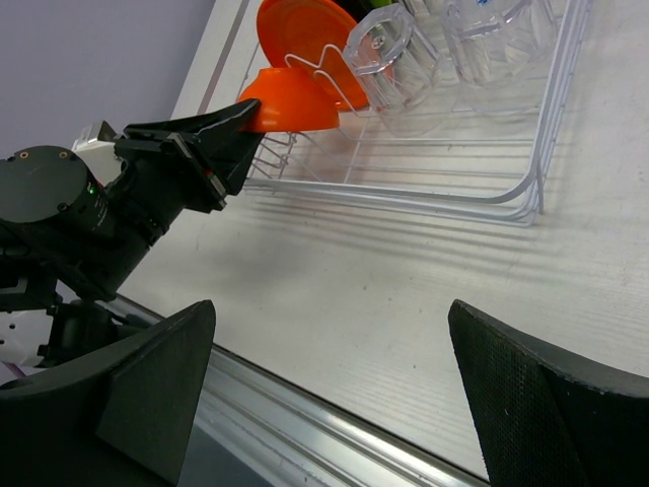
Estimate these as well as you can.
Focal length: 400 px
How much distance separates the camera from point <504, 395>?
(A) 35 mm (B) 60 mm (C) 21 mm (D) 102 mm
=> (D) 102 mm
How much distance separates the camera from point <354, 332>?
(A) 569 mm (B) 388 mm (C) 265 mm
=> (B) 388 mm
How much distance separates the camera from point <66, 134>?
(A) 363 mm (B) 184 mm (C) 1417 mm (D) 717 mm
=> (D) 717 mm
How much distance separates the camera from point <482, 262>?
(A) 332 mm (B) 710 mm
=> (A) 332 mm
How much distance separates the camera from point <198, 284>?
(A) 1200 mm (B) 575 mm
=> (B) 575 mm
How much distance separates the camera from point <400, 58>?
(A) 450 mm (B) 315 mm
=> (B) 315 mm
Please compute the straight-line distance between point <289, 239> and point <400, 58>.
(A) 243 mm (B) 409 mm
=> (A) 243 mm
Is the separation between point <289, 239> and the camera under 300 mm?
(A) Yes (B) No
=> (B) No
